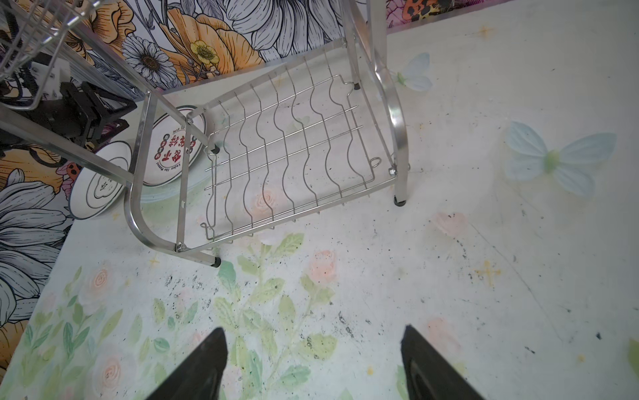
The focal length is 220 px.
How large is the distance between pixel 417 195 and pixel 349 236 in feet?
0.36

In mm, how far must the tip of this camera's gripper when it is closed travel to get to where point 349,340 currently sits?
217

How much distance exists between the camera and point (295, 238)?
349 millimetres

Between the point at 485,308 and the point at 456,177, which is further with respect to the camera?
the point at 456,177

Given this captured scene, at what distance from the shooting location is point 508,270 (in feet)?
0.84

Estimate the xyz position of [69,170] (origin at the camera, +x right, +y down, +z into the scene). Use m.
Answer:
(-0.612, -0.092, 0.560)

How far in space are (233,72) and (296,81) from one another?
0.22 meters

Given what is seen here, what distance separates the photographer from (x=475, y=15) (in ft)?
1.26

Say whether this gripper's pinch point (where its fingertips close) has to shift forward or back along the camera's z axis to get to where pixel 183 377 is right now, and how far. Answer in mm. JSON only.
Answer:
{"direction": "back", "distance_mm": 28}

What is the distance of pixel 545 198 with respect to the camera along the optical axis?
26.7cm

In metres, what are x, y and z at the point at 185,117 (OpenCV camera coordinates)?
(-0.225, -0.149, 0.392)

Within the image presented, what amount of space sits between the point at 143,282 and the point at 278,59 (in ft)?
1.71

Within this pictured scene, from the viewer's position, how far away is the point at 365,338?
0.28 meters

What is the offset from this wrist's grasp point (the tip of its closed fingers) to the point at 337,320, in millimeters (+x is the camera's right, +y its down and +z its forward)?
(31, 84, 198)

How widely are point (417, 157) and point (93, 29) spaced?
747mm

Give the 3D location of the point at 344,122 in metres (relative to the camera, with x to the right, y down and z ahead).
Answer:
(0.054, -0.141, 0.392)

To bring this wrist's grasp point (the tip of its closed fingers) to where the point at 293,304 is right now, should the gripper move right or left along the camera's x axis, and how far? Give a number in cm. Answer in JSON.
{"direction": "left", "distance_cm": 2.9}

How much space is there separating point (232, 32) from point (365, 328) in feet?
1.96

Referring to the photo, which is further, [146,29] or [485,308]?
[146,29]

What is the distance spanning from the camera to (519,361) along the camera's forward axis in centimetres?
22.8

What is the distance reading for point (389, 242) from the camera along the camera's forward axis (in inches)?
12.01

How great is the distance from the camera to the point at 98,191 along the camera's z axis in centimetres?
53.2

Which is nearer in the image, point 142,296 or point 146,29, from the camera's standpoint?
point 142,296

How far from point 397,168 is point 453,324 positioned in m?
0.18

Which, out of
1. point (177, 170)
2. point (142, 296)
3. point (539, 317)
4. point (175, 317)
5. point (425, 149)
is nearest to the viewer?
point (539, 317)

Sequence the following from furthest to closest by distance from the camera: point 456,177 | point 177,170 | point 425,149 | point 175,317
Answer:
point 177,170
point 175,317
point 425,149
point 456,177

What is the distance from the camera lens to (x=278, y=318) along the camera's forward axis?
0.32 meters
